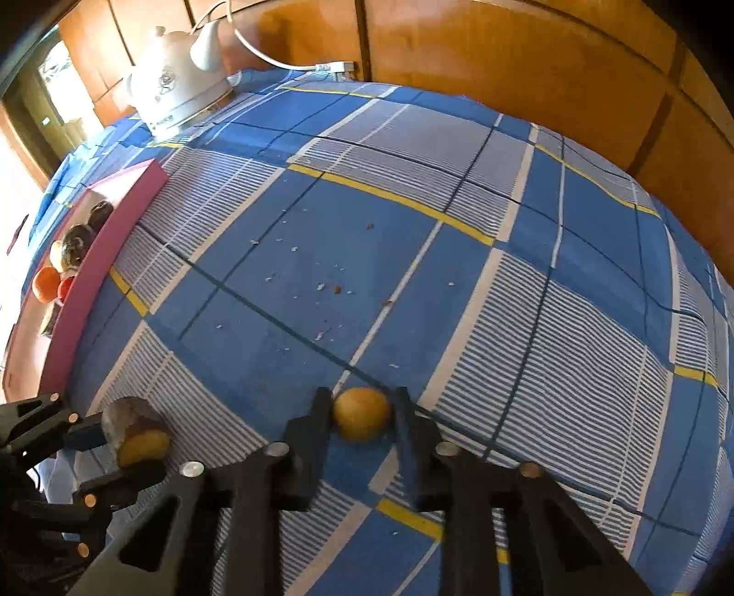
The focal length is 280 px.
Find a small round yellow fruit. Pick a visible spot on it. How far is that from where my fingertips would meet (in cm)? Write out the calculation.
Where the fingertips would meet: at (363, 397), depth ≈ 12.9 cm
Small round yellow fruit: at (361, 413), depth ≈ 10.3 cm
Ahead = object depth - fingertip depth = 10.3 - 12.9 = -2.6 cm
Right of the fingertips ≈ -0.1 cm
Down from the fingertips ≈ -0.1 cm
Distance = √(ahead² + right² + down²) = √((-2.6)² + (-0.1)² + (-0.1)²) = 2.6 cm
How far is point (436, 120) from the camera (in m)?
0.22
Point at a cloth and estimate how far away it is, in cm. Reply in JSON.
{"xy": [321, 289], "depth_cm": 15.0}
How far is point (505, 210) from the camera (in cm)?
16.4
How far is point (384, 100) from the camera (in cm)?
24.0
